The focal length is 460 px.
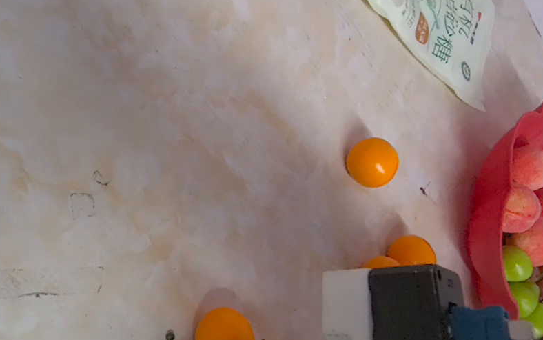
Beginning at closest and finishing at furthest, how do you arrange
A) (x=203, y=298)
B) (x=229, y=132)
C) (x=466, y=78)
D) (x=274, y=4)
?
1. (x=203, y=298)
2. (x=229, y=132)
3. (x=274, y=4)
4. (x=466, y=78)

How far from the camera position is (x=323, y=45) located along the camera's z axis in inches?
13.70

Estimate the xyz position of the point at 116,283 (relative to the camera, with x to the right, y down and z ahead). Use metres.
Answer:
(-0.078, 0.053, 0.222)

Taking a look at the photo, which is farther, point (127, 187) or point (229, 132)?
point (229, 132)

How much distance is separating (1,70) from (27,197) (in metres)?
0.06

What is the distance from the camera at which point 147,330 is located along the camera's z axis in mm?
233

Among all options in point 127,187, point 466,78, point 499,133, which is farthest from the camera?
point 499,133

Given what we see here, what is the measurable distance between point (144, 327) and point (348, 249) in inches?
6.80

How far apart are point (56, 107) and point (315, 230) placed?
193mm

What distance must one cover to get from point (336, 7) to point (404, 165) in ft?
0.44

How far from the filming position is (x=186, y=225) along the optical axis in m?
0.26

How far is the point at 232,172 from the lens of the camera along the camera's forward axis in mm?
281

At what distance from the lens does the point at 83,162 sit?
0.21 meters

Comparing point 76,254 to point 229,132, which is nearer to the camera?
point 76,254

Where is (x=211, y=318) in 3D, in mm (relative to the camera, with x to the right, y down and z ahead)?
(-33, 74, 244)

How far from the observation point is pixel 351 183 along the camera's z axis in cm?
36.3

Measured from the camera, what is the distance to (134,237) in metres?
0.23

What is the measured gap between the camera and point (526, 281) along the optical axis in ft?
1.62

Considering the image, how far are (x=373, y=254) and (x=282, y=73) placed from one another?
5.89 inches

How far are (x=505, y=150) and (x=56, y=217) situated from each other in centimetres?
36.7

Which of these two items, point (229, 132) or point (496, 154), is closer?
point (229, 132)

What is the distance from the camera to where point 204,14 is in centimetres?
27.3

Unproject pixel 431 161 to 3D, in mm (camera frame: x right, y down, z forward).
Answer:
(130, -7, 442)
